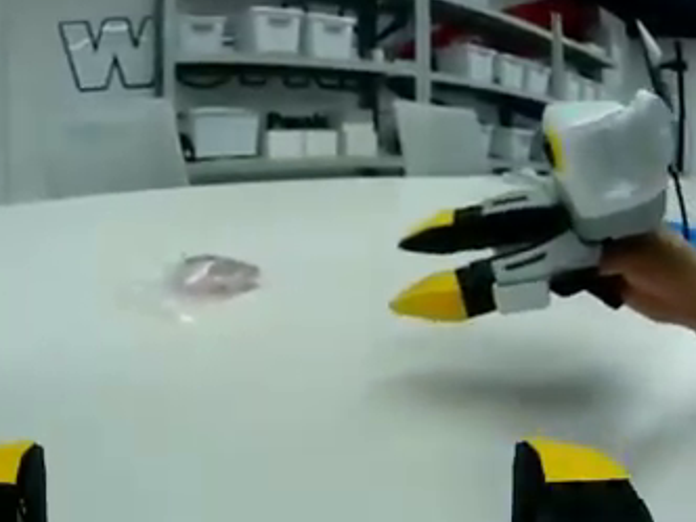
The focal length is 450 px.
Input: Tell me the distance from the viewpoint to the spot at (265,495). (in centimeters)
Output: 19.2 centimeters
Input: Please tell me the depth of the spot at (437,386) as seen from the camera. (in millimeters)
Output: 295 millimeters
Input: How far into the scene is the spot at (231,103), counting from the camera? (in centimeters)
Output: 274.7 centimeters
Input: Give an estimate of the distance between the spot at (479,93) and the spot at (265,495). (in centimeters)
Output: 371.0 centimeters
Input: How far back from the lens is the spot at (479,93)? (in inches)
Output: 133.4 inches
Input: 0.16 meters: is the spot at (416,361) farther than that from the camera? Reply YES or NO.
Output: YES
